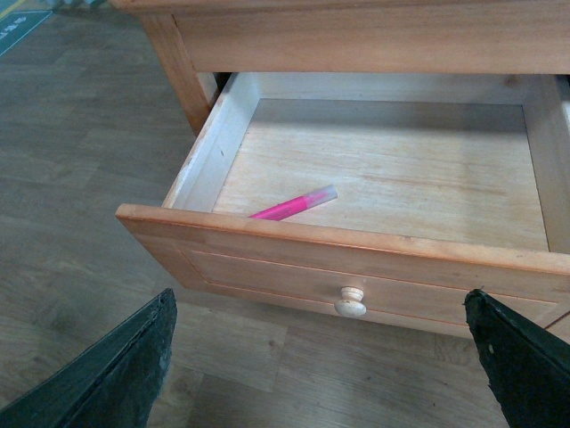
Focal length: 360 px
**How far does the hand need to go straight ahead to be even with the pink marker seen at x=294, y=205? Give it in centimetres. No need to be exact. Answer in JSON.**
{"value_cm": 25}

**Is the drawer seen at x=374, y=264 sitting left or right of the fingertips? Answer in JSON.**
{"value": "right"}

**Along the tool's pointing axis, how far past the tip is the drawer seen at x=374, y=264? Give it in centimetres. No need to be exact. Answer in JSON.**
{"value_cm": 12}

